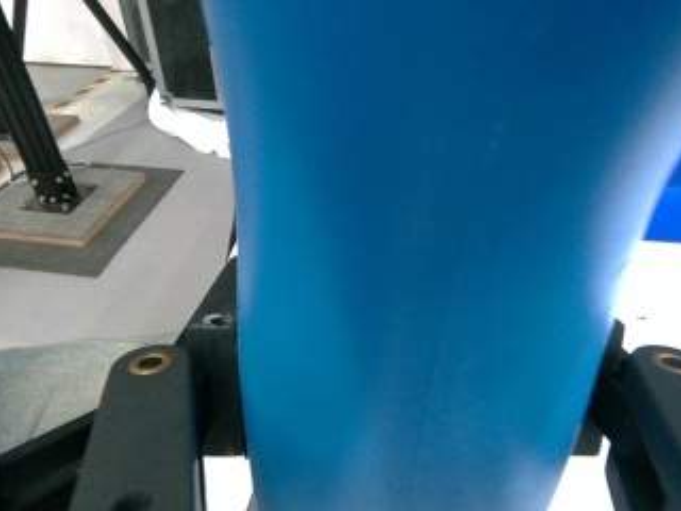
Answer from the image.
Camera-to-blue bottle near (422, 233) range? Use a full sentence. The blue bottle near (422, 233) lies at roughly 4.8 centimeters from the camera.
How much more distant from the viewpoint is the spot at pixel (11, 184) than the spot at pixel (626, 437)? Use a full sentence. The range offset of the spot at pixel (11, 184) beyond the spot at pixel (626, 437) is 152.9 centimeters.
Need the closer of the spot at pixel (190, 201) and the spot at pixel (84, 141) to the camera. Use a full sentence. Checking the spot at pixel (190, 201) against the spot at pixel (84, 141), the one with less depth is the spot at pixel (190, 201).
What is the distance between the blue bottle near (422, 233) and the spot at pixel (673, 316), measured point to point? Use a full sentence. The blue bottle near (422, 233) and the spot at pixel (673, 316) are 29.7 centimeters apart.
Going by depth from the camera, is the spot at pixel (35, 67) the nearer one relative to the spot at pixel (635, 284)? No
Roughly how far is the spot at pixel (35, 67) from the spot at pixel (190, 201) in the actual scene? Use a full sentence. As the crow flies, the spot at pixel (35, 67) to the spot at pixel (190, 201) is 192.4 centimeters.
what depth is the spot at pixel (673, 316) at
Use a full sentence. The photo places the spot at pixel (673, 316) at a depth of 27.4 centimeters.
